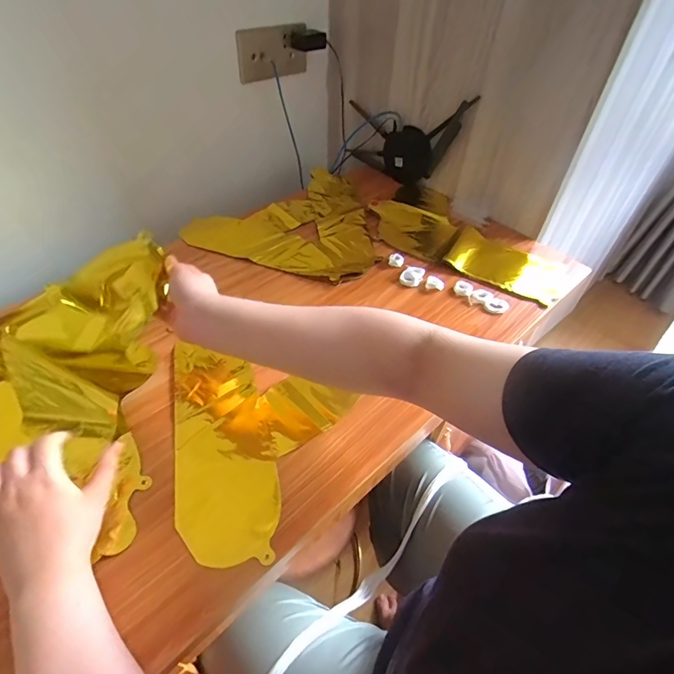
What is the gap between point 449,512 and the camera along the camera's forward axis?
26.29 inches

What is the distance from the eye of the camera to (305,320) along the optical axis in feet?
1.372

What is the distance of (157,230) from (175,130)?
0.276 meters

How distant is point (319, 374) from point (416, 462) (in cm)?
39.5

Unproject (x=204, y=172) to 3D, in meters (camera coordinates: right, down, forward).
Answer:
(-0.339, -0.421, 1.041)

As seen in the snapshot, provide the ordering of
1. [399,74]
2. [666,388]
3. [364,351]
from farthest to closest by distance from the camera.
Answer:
[399,74], [364,351], [666,388]

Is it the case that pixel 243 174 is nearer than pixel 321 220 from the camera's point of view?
No

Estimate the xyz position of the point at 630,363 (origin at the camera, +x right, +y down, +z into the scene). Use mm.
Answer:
(194, 17, 270)

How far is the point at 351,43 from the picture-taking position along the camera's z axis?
0.874 metres

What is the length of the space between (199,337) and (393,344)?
210 mm

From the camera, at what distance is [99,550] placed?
395 millimetres

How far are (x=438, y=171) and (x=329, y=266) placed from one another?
38.8 centimetres

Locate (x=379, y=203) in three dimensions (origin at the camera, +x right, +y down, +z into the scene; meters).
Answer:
(0.085, -0.269, 0.823)

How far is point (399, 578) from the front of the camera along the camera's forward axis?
2.523 ft

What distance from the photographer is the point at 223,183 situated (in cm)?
105.1

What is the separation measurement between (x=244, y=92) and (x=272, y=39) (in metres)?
0.116

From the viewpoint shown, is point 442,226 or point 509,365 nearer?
point 509,365

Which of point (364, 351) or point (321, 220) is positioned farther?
point (321, 220)

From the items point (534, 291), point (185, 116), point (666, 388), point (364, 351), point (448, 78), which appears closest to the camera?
point (666, 388)

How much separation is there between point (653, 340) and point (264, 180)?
179.4cm

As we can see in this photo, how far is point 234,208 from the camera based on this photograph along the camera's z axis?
1.092 meters

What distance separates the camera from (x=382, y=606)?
1.003m

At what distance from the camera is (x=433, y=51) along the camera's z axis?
732mm
